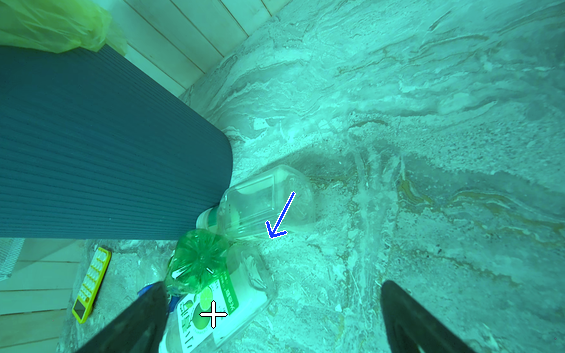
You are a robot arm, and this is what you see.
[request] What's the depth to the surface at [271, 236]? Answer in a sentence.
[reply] I'd say 22.9 cm.
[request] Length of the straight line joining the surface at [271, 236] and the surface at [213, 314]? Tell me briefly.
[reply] Somewhere around 9.8 cm.
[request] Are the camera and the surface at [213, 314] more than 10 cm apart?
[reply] yes
